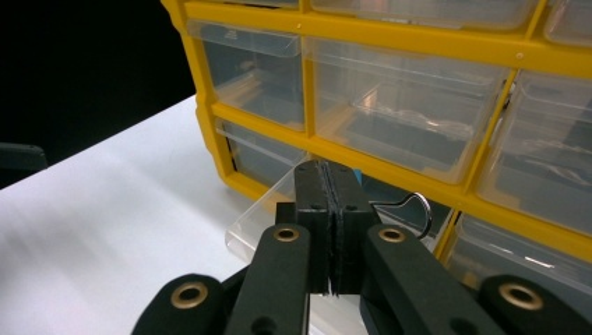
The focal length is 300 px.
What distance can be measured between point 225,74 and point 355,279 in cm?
24.4

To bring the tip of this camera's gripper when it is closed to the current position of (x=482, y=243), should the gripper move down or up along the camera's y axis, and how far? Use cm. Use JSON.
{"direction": "down", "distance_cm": 4.2}

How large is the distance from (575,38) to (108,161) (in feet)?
1.698

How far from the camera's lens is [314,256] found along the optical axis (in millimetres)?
83

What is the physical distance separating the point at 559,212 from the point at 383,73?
4.79 inches

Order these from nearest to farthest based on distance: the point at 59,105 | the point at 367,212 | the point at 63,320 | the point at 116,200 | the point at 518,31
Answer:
the point at 367,212, the point at 518,31, the point at 63,320, the point at 116,200, the point at 59,105

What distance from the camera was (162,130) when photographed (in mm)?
510

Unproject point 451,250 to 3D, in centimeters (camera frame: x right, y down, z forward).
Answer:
(11.7, 6.2, 22.6)

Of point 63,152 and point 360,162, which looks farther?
point 63,152

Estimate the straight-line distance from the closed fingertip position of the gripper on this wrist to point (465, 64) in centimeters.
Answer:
10.1

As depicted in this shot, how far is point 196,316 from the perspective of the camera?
0.168 feet

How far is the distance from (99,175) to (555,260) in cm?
50.1

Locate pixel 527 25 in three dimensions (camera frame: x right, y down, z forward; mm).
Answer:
(101, -62, 131)

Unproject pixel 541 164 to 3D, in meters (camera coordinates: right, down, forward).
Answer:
(0.127, -0.002, 0.155)

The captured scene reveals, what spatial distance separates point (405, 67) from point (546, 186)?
98 mm

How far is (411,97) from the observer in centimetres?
18.0

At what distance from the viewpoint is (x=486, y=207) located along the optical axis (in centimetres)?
18.3

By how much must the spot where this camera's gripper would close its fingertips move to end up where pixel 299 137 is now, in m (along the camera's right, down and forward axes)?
(-0.005, -0.032, 0.143)

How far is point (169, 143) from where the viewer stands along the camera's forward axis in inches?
18.83

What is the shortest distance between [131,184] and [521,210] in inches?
16.64

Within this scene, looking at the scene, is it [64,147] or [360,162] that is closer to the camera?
[360,162]

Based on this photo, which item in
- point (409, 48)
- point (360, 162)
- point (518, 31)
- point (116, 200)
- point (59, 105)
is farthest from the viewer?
point (59, 105)

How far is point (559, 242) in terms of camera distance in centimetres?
16.5

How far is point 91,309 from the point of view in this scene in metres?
0.278

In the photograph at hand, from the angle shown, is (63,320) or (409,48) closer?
(409,48)

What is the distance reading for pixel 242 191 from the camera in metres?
0.360

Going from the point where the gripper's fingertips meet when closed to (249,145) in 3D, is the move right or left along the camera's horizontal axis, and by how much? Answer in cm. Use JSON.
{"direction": "left", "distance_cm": 5.4}
